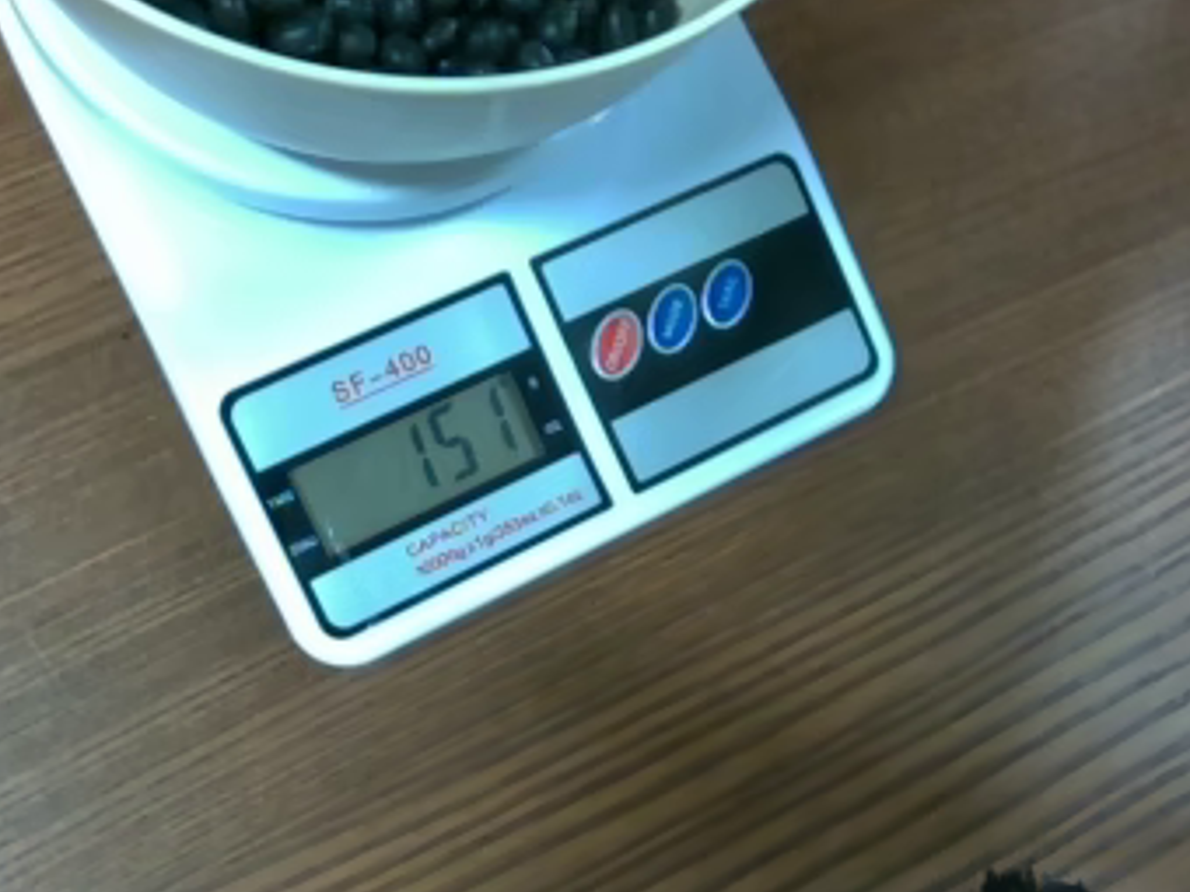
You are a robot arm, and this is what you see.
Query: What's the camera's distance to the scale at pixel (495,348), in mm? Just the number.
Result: 243
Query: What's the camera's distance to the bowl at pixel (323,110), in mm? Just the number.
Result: 168
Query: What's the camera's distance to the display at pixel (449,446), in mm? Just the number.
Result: 241
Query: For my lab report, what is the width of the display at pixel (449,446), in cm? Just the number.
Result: 2.1
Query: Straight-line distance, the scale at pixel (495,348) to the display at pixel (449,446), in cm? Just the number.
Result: 2.3
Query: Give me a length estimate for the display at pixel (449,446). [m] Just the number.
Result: 0.051
